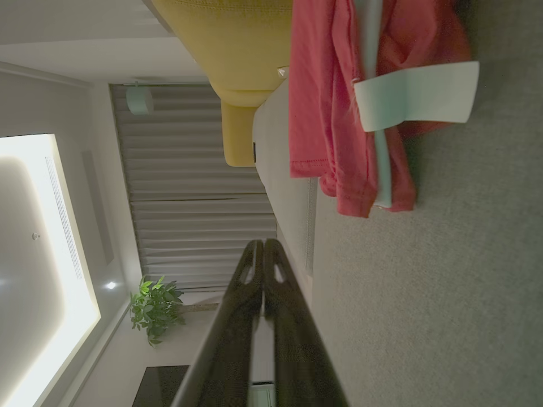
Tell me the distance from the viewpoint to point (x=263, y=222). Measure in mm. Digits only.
4120

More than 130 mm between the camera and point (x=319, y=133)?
yes

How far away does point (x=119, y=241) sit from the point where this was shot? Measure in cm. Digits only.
395.7

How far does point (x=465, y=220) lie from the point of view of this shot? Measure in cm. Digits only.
14.2

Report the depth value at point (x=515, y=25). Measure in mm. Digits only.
118

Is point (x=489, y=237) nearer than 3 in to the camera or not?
no

